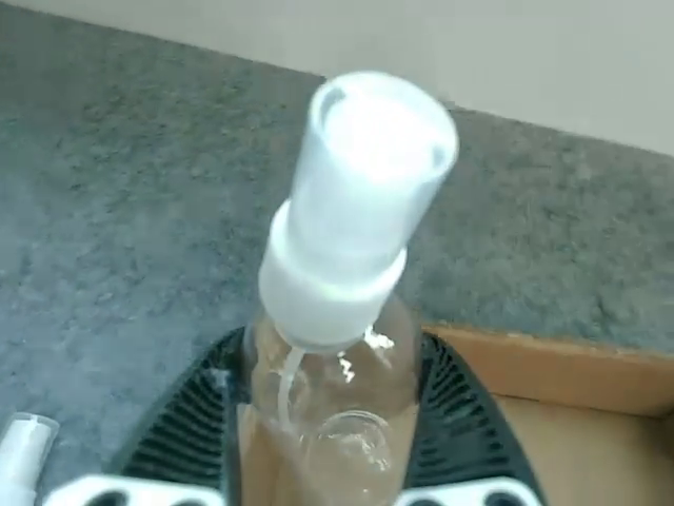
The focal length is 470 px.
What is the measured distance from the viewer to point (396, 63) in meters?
0.309

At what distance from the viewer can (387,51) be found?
306 millimetres

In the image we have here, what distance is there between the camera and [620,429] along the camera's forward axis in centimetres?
17.9

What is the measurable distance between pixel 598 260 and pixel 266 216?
16.8cm

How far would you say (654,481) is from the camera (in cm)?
16.7

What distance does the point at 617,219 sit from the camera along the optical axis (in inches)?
9.63

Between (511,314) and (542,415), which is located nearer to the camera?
(542,415)

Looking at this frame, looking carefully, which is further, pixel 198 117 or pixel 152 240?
pixel 198 117

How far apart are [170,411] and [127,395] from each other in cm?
12.8

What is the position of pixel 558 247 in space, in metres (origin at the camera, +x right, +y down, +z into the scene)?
(0.104, -0.003, 0.236)

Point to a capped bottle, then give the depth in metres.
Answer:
(321, 348), 0.095 metres

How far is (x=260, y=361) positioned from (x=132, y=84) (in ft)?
1.014

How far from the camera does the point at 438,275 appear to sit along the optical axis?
0.229m

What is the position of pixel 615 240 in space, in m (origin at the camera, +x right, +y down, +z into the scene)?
(0.132, -0.006, 0.236)

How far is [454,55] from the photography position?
0.948ft

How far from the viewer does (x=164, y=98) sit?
1.077ft

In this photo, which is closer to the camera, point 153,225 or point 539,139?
point 153,225

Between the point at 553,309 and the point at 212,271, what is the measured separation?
6.38 inches
